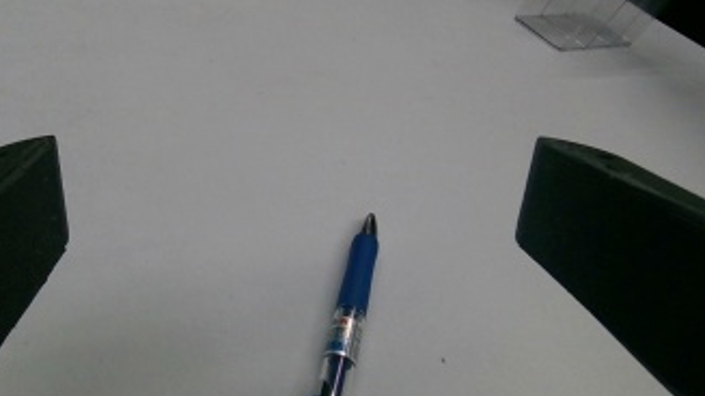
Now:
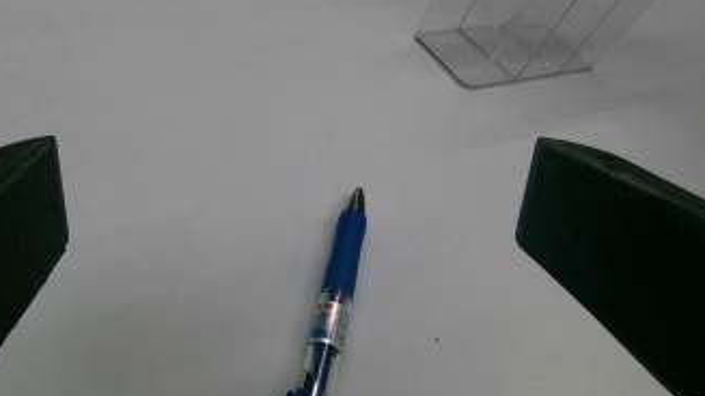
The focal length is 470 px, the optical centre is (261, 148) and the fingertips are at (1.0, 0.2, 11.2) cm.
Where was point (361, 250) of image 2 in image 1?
[373, 271]
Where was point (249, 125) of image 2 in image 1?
[266, 149]
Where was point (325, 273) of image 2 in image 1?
[340, 291]
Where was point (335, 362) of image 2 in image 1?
[349, 374]
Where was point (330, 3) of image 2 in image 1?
[343, 40]
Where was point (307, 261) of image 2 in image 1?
[321, 277]
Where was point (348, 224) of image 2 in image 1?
[360, 248]
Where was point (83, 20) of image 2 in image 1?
[114, 43]
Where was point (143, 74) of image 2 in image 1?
[168, 96]
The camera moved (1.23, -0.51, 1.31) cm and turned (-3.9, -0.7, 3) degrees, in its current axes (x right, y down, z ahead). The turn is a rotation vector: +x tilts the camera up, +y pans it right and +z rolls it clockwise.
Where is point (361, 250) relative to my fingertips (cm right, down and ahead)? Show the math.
Match in image 1: (373, 271)
Lens distortion: small
Corrected for the turn = (373, 271) rotated by (3.9, 0.7, -3) degrees = (383, 232)
Disparity in x = 383 - 361 = 22 px
Pixels from centre = 383 - 261 = 122 px
Depth = (focal length * move right - pixels from centre * move ahead) / disparity = (470 * 1.23 - 122 * 1.31) / 22 = (578.1 - 159.82) / 22 = 418.28 / 22 = 19.0 cm
Right of the camera = (x - centre x) * depth / focal length = (361 - 261) * 19.0 / 470 = 4.0 cm
Down from the camera = (y - centre y) * depth / focal length = (250 - 148) * 19.0 / 470 = 4.1 cm
From the fingertips = (right, down, depth) - fingertips = (4.0, 4.1, 19.0) - (1.0, 0.2, 11.2) = (3.0, 3.9, 7.8) cm
Between the fingers? no
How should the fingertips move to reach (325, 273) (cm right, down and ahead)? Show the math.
Match in image 1: (340, 291)
Lens distortion: small
Corrected for the turn = (340, 291) rotated by (3.9, 0.7, -3) degrees = (351, 253)
Disparity in x = 351 - 325 = 26 px
Pixels from centre = 351 - 261 = 90 px
Depth = (focal length * move right - pixels from centre * move ahead) / disparity = (470 * 1.23 - 90 * 1.31) / 26 = (578.1 - 117.9) / 26 = 460.2 / 26 = 17.7 cm
Right of the camera = (x - centre x) * depth / focal length = (325 - 261) * 17.7 / 470 = 2.4 cm
Down from the camera = (y - centre y) * depth / focal length = (273 - 148) * 17.7 / 470 = 4.7 cm
From the fingertips = (right, down, depth) - fingertips = (2.4, 4.7, 17.7) - (1.0, 0.2, 11.2) = (1.4, 4.5, 6.5) cm
Between the fingers? no
